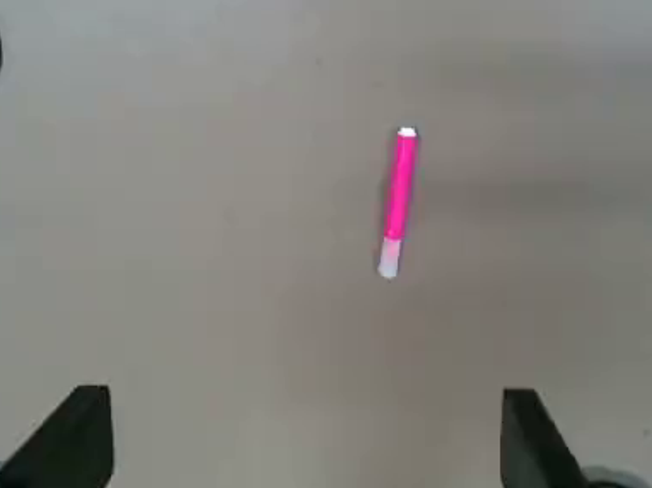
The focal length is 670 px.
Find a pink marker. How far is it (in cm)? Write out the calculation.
Position in the image: (401, 178)
Endpoints: (386, 277), (409, 128)
Span in the image = sqrt((409 - 386)^2 + (277 - 128)^2) = 151 px
Physical span ≈ 13.3 cm
Distance = focal length * physical span / span in the image = 670 * 13.3 / 151 = 59.0 cm
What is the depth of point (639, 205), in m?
0.583
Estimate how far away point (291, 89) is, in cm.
55.9
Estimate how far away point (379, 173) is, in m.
0.575
